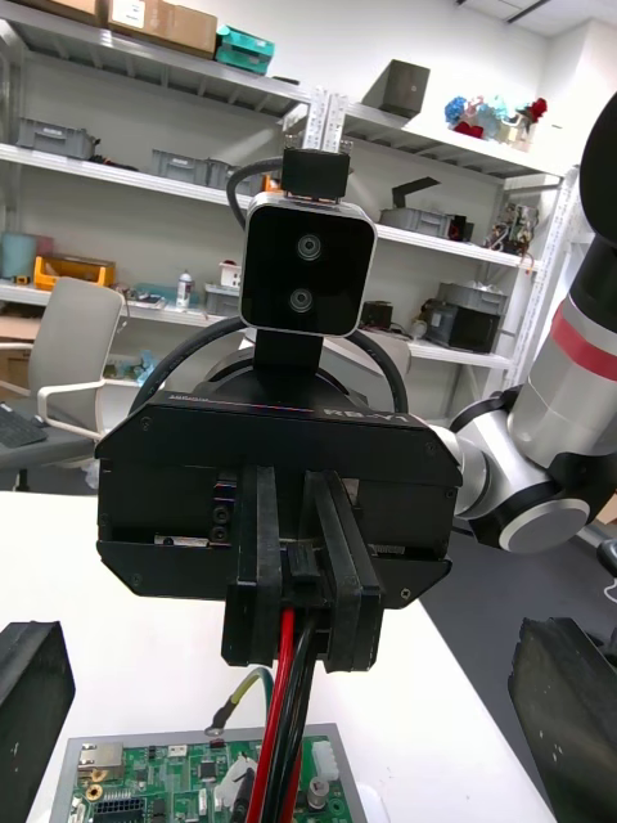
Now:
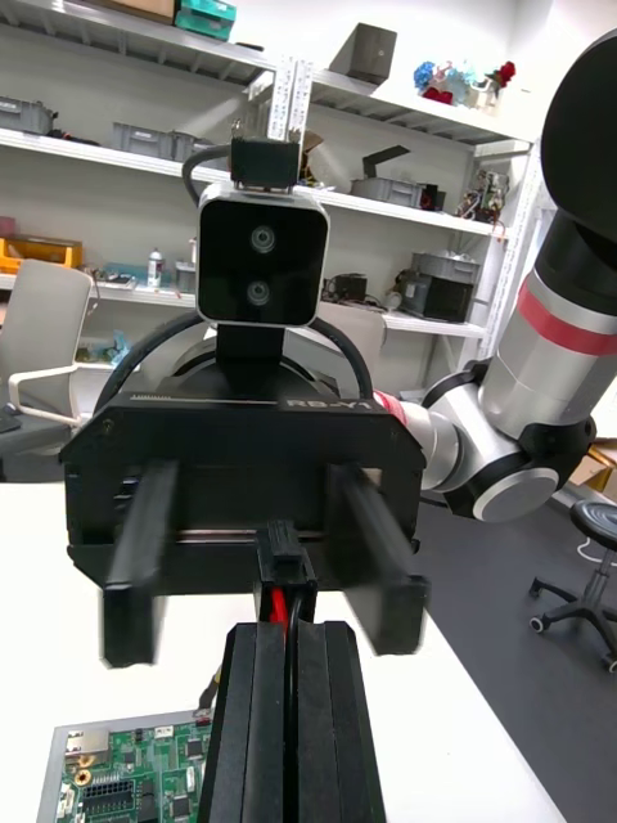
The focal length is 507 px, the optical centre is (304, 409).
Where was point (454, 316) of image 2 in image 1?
[479, 347]
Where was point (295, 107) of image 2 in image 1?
[327, 138]
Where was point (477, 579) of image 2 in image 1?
[497, 615]
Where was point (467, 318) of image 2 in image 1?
[493, 349]
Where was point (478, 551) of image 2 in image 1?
[499, 586]
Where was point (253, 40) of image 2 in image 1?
[289, 74]
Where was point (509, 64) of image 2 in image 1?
[541, 101]
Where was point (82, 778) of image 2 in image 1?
[94, 793]
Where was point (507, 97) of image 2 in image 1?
[538, 132]
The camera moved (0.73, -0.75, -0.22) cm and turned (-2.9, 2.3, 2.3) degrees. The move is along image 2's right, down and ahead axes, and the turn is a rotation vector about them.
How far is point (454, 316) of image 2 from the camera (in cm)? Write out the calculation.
Match in image 1: (479, 347)
Lens distortion: small
Without the rotation = (479, 347) rotated by (2.9, -2.3, -2.3) degrees = (455, 315)
Disparity in x = 455 − 454 = 1 px, too small to triangulate
Depth ≈ 310.3 cm
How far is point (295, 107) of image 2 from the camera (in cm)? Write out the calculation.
Match in image 1: (327, 138)
Lens distortion: small
Without the rotation = (327, 138) rotated by (2.9, -2.3, -2.3) degrees = (295, 104)
Disparity in y = 104 − 107 = -3 px, too small to triangulate
Depth ≈ 242.2 cm
